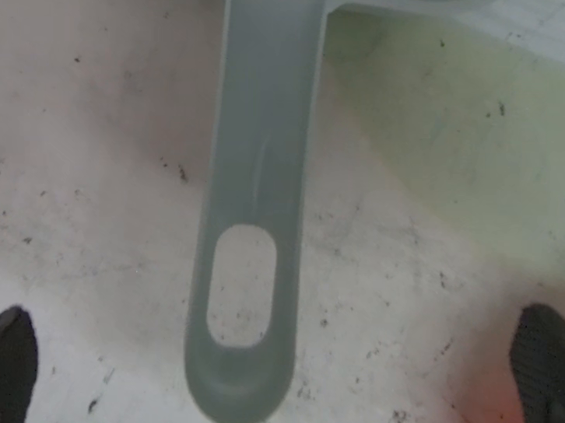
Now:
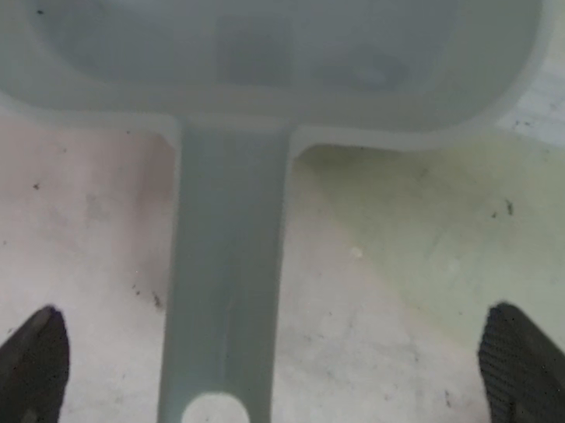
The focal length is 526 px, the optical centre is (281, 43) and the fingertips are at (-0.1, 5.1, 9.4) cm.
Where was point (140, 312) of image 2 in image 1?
[166, 183]
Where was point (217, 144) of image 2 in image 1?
out of view
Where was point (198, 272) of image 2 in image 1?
[237, 120]
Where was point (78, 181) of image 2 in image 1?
[116, 58]
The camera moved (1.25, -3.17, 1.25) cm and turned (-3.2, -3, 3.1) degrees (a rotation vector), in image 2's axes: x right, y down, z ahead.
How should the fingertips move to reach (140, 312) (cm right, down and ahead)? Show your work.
In image 1: (166, 183)
Lens distortion: small
Without the rotation = (166, 183) rotated by (3.2, 3, -3.1) degrees = (203, 156)
Parallax in y = 156 - 312 = -156 px
Pixels from centre = 156 - 43 = 113 px
Depth = (focal length · move down - pixels from centre · move ahead) / parallax = (526 · (-3.17) - 113 · 1.25) / (-156) = (-1667.42 - 141.25) / (-156) = -1808.67 / (-156) = 11.6 cm
Right of the camera ≈ -3.1 cm
Down from the camera ≈ 5.6 cm
Offset = (right, down, depth) - fingertips = (-3.1, 5.6, 11.6) - (-0.1, 5.1, 9.4) = (-3.0, 0.5, 2.2) cm
Would the fingertips close on that exact spot? no
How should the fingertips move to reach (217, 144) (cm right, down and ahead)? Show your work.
In image 1: out of view, so can't triangulate
Depth by eye ≈ 9.5 cm
Right of the camera = (x - centre x) · depth / focal length = (217 - 281) · 9.5 / 526 = -1.2 cm
Down from the camera = (y - centre y) · depth / focal length = (144 - 43) · 9.5 / 526 = 1.8 cm
Offset = (right, down, depth) - fingertips = (-1.2, 1.8, 9.5) - (-0.1, 5.1, 9.4) = (-1.1, -3.3, 0.1) cm
Would the fingertips close on that exact spot? no
